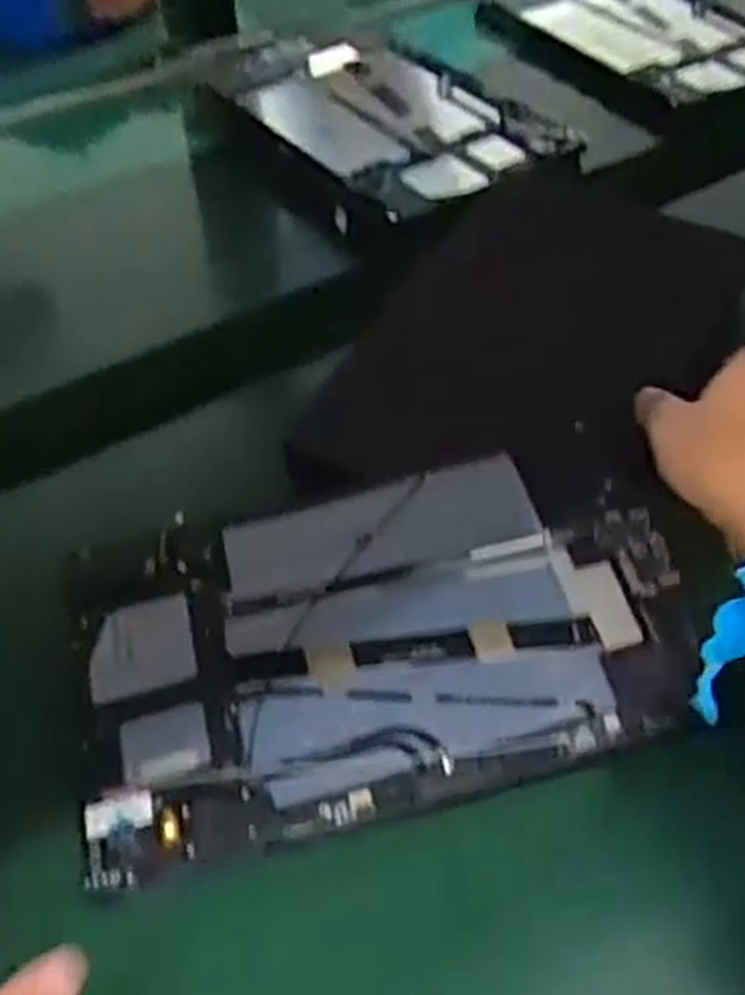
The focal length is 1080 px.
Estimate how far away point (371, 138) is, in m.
0.697
